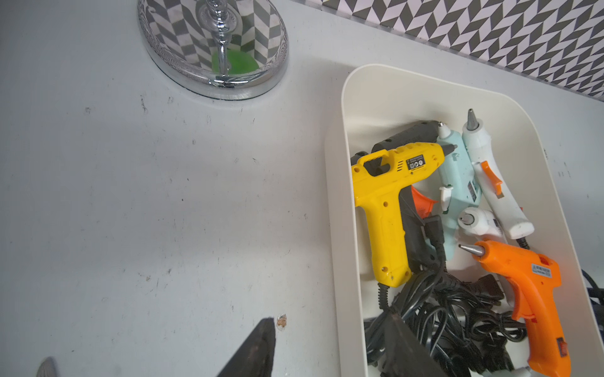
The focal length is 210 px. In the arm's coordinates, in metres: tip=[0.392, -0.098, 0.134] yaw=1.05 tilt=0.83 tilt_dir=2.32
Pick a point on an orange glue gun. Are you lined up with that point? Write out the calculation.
Orange glue gun: pixel (529, 270)
Going straight down, the gripper lands at: (273, 288)
Error right in the picture ≈ 0.231 m
Error up in the picture ≈ 0.013 m
Picture right, in the arm's axes = (cos(yaw), sin(yaw)) = (cos(1.05), sin(1.05)) = (0.498, 0.867)
Picture up, in the arm's axes = (-sin(yaw), cos(yaw)) = (-0.867, 0.498)
Move = error right × picture right + error up × picture up = 0.231 × (0.498, 0.867) + 0.013 × (-0.867, 0.498) = (0.104, 0.207) m
Target = tip + move = (0.392, -0.098) + (0.104, 0.207) = (0.496, 0.109) m
Distance to move = √(0.104² + 0.207²) = 0.232 m
Lined up (within 0.02 m)? 0.232 ≥ 0.02, so no
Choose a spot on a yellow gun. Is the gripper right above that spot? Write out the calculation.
Yellow gun: pixel (416, 159)
Going straight down, the gripper lands at: (273, 288)
Error right in the picture ≈ 0.128 m
Error up in the picture ≈ 0.114 m
Picture right, in the arm's axes = (cos(yaw), sin(yaw)) = (cos(1.05), sin(1.05)) = (0.498, 0.867)
Picture up, in the arm's axes = (-sin(yaw), cos(yaw)) = (-0.867, 0.498)
Move = error right × picture right + error up × picture up = 0.128 × (0.498, 0.867) + 0.114 × (-0.867, 0.498) = (-0.035, 0.168) m
Target = tip + move = (0.392, -0.098) + (-0.035, 0.168) = (0.357, 0.070) m
Distance to move = √((-0.035)² + 0.168²) = 0.172 m
Lined up (within 0.02 m)? 0.172 ≥ 0.02, so no
